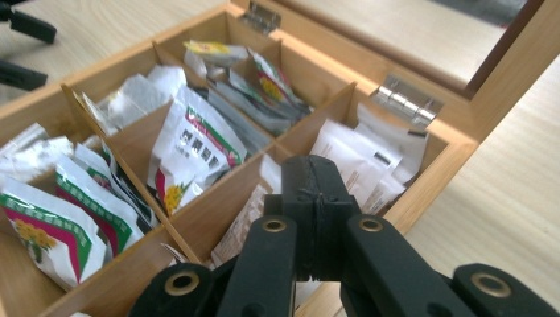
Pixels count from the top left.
Compare the depth of the point at <477, 114> and the point at <141, 163>. Which is farther? Reply in plain English.
The point at <141, 163> is farther.
How far from the camera would you say the point at <514, 36> is? Reply in plain English.
Maybe 0.133 metres.
Tell me which of the point at <412, 93> and the point at <229, 27> sits nearer to the lens. Reply in plain English.
It's the point at <412, 93>.
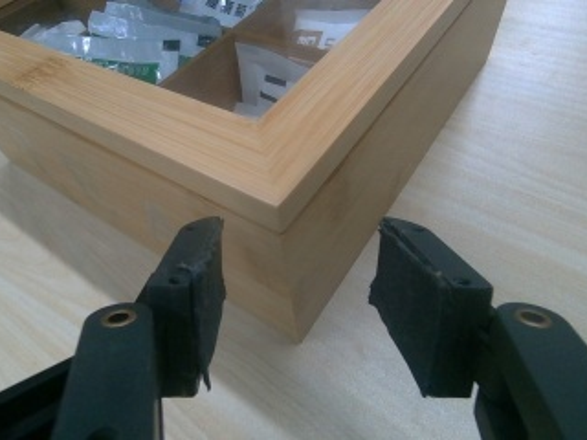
Compare the depth of the point at <520, 30> and the point at <257, 384>. Which is farther? Reply in plain English.
The point at <520, 30> is farther.
How far from the camera would you say the glossy plastic-and-paper sachets at <132, 41> is? Reply in plain English.
Maybe 0.170 metres.
Tell me which of the point at <283, 99> and the point at <11, 90> sits nearer to the lens. Reply in plain English.
It's the point at <283, 99>.
